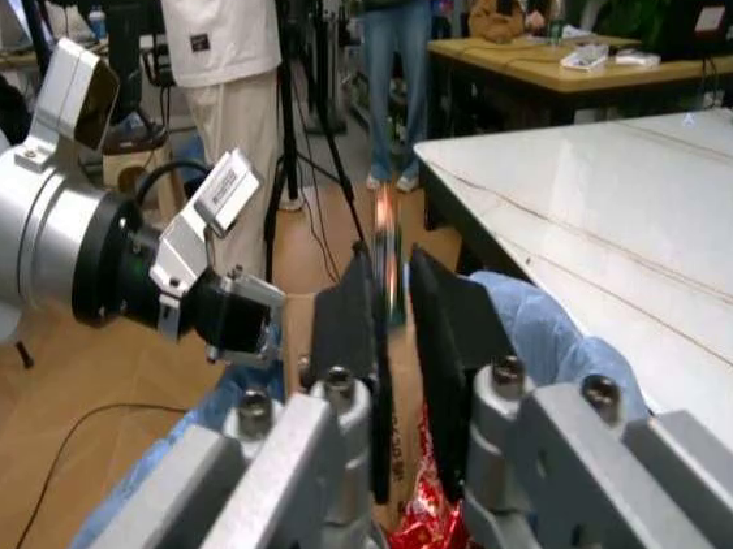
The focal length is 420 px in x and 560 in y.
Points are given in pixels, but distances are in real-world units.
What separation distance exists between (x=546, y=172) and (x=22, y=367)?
5.795 ft

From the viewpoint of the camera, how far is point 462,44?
1.969 meters

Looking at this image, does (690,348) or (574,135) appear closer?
(690,348)

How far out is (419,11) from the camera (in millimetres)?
2330

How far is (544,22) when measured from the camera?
6.814ft

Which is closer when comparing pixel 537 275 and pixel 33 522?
pixel 537 275

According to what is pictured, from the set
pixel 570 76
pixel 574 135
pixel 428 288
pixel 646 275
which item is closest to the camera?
pixel 428 288

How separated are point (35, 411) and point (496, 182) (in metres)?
1.503

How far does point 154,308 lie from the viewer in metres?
0.304

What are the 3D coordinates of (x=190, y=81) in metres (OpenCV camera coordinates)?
(-0.440, -0.363, 1.034)

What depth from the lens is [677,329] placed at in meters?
0.352

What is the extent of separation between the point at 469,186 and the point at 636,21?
7.936 ft

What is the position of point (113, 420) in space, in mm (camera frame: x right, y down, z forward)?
(-791, 344, 1277)

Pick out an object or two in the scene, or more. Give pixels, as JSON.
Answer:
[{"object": "crushed red can", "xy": [428, 519]}]

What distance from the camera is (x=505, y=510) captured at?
88mm

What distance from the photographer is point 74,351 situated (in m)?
1.525

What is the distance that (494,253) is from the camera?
0.493m

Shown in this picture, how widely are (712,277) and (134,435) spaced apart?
1.368 meters
